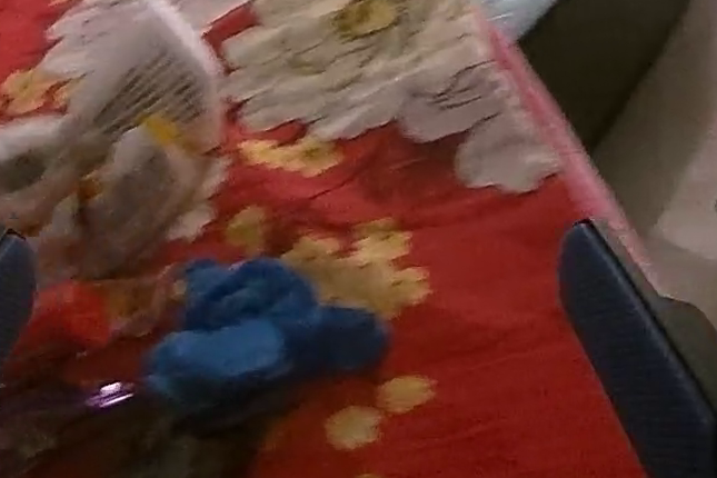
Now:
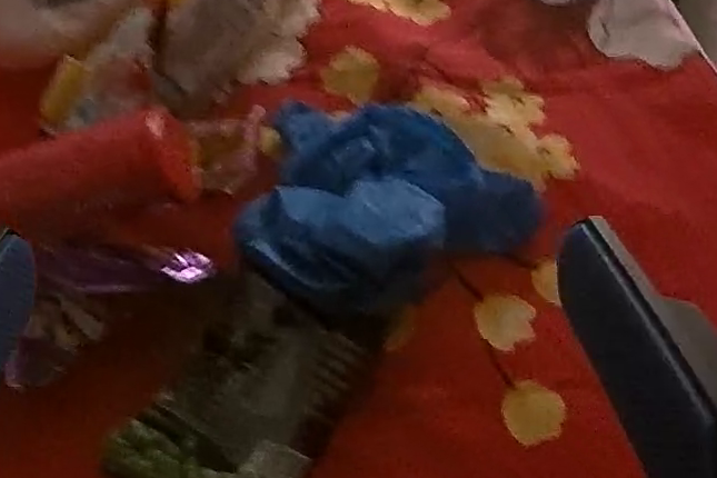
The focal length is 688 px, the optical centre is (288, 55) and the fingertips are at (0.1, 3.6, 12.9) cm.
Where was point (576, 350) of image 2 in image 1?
[410, 449]
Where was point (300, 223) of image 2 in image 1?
[184, 360]
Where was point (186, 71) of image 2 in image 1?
[116, 238]
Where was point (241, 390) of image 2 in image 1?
out of view
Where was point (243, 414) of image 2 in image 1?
out of view
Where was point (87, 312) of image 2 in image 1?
[40, 430]
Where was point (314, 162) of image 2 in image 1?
[202, 309]
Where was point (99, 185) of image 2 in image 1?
[34, 342]
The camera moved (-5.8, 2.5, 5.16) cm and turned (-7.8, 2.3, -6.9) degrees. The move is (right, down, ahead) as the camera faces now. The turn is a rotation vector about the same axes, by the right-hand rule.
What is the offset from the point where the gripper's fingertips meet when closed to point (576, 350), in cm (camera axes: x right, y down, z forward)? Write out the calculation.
In image 1: (410, 449)
Lens distortion: too large to triangulate
Depth: about 15.6 cm
Right of the camera: about 7.5 cm
Down from the camera: about 7.7 cm
From the fingertips = (right, down, depth) - fingertips = (7.5, 7.7, 15.6) - (0.1, 3.6, 12.9) = (7.4, 4.1, 2.7) cm
Between the fingers? no
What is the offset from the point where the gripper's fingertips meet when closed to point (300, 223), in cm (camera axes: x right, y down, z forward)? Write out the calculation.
In image 1: (184, 360)
Lens distortion: too large to triangulate
Depth: about 17.3 cm
Right of the camera = (x - centre x) * depth / focal length = (300 - 288) * 17.3 / 688 = 0.3 cm
Down from the camera = (y - centre y) * depth / focal length = (223 - 55) * 17.3 / 688 = 4.2 cm
From the fingertips = (right, down, depth) - fingertips = (0.3, 4.2, 17.3) - (0.1, 3.6, 12.9) = (0.2, 0.6, 4.4) cm
Between the fingers? no
